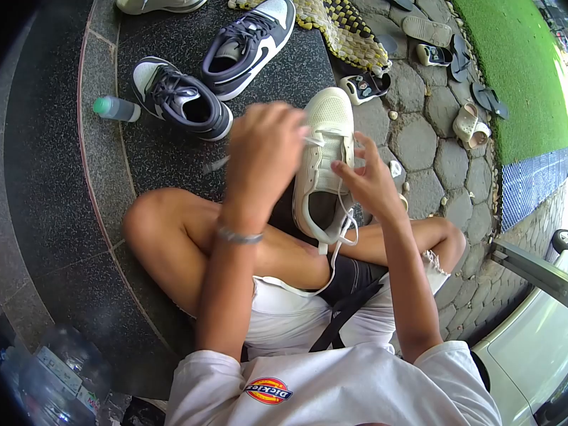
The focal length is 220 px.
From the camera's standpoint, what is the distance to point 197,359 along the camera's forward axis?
246 mm

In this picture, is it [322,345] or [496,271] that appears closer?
[322,345]

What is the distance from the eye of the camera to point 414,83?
536mm

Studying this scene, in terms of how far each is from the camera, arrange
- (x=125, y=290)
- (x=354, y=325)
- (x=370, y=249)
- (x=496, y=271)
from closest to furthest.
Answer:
(x=125, y=290) → (x=354, y=325) → (x=370, y=249) → (x=496, y=271)

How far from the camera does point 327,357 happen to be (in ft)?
0.913

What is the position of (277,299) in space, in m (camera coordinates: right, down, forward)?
(-0.012, 0.147, 0.355)

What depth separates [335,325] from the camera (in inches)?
13.29

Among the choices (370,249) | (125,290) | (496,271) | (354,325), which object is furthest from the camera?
(496,271)

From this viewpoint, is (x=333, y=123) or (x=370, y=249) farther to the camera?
(x=370, y=249)

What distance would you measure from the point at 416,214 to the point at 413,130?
11.40 inches

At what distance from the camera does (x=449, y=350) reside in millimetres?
210

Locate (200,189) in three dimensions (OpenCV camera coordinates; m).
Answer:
(-0.175, -0.050, 0.434)

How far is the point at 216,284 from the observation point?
0.255 meters

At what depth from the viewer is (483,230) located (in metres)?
0.708

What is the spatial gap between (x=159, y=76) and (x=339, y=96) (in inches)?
13.69

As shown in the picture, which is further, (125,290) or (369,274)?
(369,274)

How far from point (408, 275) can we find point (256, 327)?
26.7cm

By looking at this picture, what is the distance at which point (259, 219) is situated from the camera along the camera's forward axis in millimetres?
245

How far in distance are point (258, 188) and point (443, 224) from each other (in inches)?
16.87

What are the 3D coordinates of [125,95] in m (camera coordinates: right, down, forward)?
(-0.378, -0.276, 0.359)

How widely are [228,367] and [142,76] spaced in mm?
551

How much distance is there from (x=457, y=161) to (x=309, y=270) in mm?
716

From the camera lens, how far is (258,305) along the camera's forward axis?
1.074 feet
